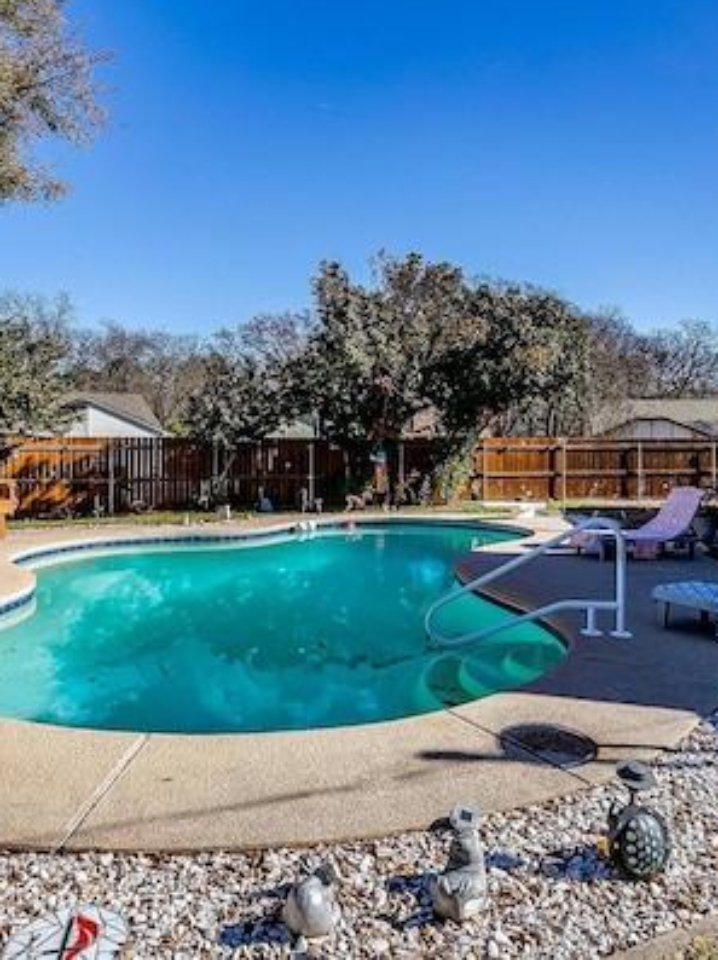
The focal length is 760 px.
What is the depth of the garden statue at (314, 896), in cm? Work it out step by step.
Endpoints: (323, 864), (323, 937)
Actual span ≈ 21.8 cm
Span in the image = 937 - 864 = 73 px
Distance from the camera = focal length × actual span / span in the image = 760 × 21.8 / 73 = 227.0 cm
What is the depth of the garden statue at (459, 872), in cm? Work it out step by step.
Endpoints: (472, 810), (445, 918)
Actual span ≈ 35.2 cm
Span in the image = √((472 - 445)² + (918 - 810)²) = 111 px
Distance from the camera = focal length × actual span / span in the image = 760 × 35.2 / 111 = 241.0 cm
